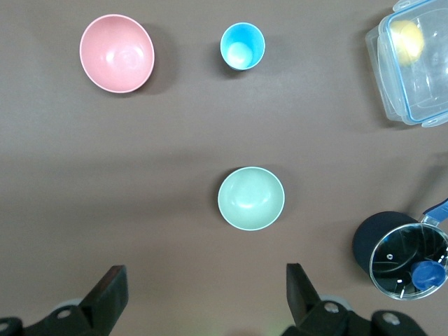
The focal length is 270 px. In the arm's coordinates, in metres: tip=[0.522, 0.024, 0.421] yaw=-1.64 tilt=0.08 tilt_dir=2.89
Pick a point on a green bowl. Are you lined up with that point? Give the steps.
Green bowl: pixel (250, 195)
Spot straight below the gripper: (221, 158)
Error right in the picture ≈ 0.064 m
Error up in the picture ≈ -0.083 m
Picture right, in the arm's axes = (cos(yaw), sin(yaw)) = (cos(-1.64), sin(-1.64)) = (-0.069, -0.998)
Picture up, in the arm's axes = (-sin(yaw), cos(yaw)) = (0.998, -0.069)
Move = error right × picture right + error up × picture up = 0.064 × (-0.069, -0.998) + (-0.083) × (0.998, -0.069) = (-0.087, -0.058) m
Goal = tip + move = (0.522, 0.024) + (-0.087, -0.058) = (0.435, -0.034) m
Distance to move = √((-0.087)² + (-0.058)²) = 0.105 m
Lined up (within 0.02 m)? 0.105 ≥ 0.02, so no
